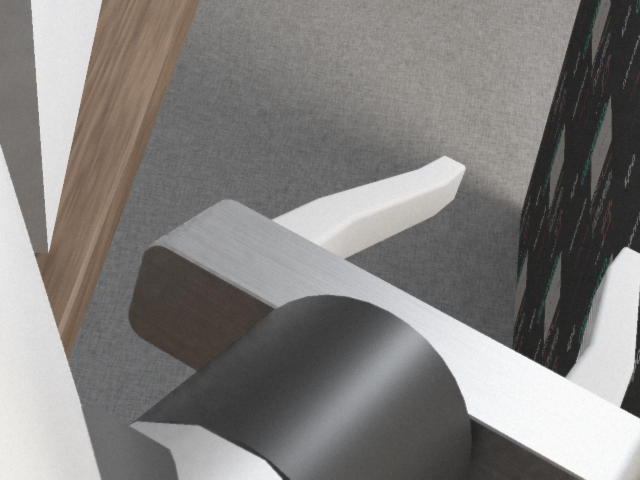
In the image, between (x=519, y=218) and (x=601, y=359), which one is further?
(x=519, y=218)

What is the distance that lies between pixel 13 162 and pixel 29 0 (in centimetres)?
8.6

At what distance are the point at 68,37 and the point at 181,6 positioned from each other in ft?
0.459

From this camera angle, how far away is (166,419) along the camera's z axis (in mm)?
282

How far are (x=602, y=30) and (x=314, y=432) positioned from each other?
39.09 inches

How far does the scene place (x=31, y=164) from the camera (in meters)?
0.578

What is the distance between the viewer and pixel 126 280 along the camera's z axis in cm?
149.6

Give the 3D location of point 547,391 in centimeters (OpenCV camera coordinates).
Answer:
(5.9, 4.0, 35.3)

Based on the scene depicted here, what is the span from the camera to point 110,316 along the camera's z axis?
1.458 meters

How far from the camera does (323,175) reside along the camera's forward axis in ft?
5.404

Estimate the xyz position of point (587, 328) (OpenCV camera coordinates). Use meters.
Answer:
(0.084, 0.028, 0.424)

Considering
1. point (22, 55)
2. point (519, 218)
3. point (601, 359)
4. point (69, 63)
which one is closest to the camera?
point (601, 359)

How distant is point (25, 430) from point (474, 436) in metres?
0.150

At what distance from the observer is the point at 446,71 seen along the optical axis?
5.954 ft

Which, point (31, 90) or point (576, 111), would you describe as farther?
point (576, 111)

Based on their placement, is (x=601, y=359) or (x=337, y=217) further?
(x=337, y=217)

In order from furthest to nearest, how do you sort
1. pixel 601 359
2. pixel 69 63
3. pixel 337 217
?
pixel 69 63
pixel 337 217
pixel 601 359

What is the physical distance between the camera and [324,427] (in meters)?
0.287

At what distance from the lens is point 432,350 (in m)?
0.328

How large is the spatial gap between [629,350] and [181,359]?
0.132 meters

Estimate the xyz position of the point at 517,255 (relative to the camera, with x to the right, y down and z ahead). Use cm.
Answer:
(23.1, 1.8, 158.2)

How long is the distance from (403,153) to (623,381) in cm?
131.7

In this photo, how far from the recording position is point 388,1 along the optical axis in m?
1.915
